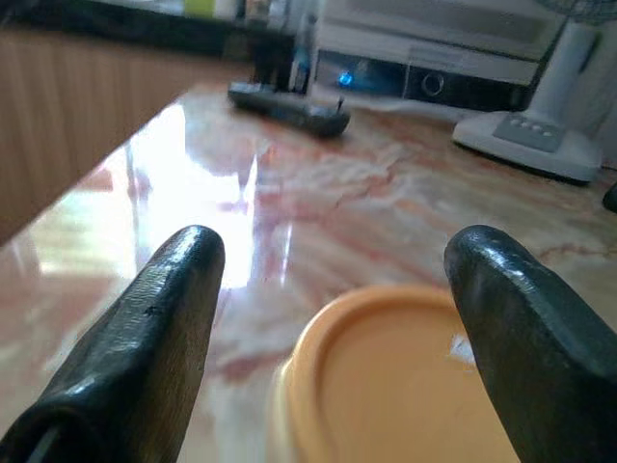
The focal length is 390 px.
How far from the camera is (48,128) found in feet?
3.267

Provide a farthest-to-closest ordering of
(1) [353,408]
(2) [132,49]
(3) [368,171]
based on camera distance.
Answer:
(2) [132,49] > (3) [368,171] > (1) [353,408]

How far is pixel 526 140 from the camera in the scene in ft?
2.016

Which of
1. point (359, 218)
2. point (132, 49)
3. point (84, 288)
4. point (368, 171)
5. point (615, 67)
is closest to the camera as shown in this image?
point (84, 288)

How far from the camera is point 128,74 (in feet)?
3.113

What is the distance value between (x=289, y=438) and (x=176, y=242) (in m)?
0.070

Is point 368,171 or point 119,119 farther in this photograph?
point 119,119

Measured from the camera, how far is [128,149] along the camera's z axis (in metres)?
0.412

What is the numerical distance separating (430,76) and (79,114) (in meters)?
0.880

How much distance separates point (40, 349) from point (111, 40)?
966mm

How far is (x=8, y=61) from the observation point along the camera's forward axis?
3.003ft

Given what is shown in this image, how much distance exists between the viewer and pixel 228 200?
1.166ft

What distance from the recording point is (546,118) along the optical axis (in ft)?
2.278

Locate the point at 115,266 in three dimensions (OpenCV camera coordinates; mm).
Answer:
(-125, 22, 247)

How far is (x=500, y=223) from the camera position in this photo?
0.418m

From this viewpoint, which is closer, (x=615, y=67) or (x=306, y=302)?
(x=306, y=302)

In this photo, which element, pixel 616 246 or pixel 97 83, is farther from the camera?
pixel 97 83

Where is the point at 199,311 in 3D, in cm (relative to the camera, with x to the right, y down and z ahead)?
(-2.4, 1.7, 8.2)

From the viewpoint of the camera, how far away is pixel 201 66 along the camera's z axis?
95.4cm

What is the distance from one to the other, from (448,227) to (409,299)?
228mm

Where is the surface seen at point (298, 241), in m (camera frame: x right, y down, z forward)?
(-0.010, 0.007, 0.315)

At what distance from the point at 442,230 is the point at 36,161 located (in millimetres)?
1104

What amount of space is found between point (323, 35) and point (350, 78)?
0.370ft
